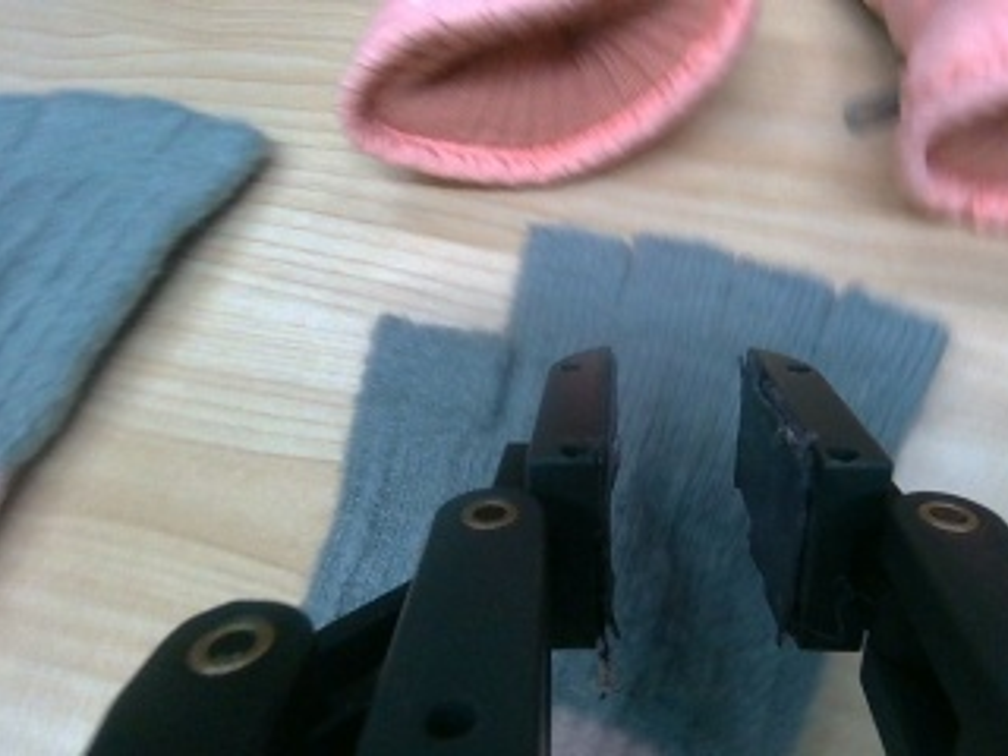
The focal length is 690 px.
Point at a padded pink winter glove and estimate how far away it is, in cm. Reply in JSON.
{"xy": [511, 89], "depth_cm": 16.1}
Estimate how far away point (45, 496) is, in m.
0.146
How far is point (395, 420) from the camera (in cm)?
14.7
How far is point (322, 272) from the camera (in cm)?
17.0
